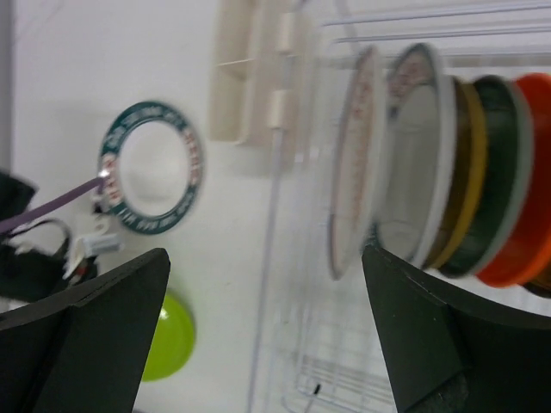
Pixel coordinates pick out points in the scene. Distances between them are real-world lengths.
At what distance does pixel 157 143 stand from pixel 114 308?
396 millimetres

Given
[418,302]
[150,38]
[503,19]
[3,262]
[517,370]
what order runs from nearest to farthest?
[517,370] < [418,302] < [503,19] < [3,262] < [150,38]

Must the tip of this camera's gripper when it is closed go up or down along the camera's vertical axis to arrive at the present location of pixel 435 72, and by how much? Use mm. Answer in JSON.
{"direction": "up", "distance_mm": 100}

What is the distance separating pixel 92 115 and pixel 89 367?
514 millimetres

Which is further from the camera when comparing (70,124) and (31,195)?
(70,124)

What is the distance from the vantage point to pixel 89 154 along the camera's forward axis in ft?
1.684

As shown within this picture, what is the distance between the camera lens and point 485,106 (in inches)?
8.25

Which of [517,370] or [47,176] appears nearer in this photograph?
[517,370]

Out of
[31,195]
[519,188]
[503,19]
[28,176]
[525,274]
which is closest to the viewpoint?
[519,188]

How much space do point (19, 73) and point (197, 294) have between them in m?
0.498

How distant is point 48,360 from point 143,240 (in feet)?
1.407

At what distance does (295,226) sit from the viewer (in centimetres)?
38.8

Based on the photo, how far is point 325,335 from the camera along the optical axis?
37.8 cm

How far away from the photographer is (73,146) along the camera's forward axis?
1.730ft

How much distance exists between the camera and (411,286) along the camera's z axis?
9.5cm

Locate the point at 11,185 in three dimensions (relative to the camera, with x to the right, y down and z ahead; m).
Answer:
(-0.272, -0.024, 0.344)

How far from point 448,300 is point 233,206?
35.0cm

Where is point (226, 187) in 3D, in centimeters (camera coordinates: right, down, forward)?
(-6.2, -2.7, 42.2)

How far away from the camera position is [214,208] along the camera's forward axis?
430 millimetres

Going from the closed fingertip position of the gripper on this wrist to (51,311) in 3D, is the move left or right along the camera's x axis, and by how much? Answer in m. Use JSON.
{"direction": "left", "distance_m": 0.048}

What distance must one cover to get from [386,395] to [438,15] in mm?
385

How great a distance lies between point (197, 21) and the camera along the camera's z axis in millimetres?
431

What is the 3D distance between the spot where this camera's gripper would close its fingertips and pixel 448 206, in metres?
0.129

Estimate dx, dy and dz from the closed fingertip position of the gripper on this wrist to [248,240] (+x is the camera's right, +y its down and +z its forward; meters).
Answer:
(-0.030, 0.019, 0.263)

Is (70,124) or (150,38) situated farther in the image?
(70,124)

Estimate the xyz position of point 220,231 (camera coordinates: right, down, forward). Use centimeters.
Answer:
(-7.1, 2.9, 42.7)

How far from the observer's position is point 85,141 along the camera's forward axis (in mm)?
517
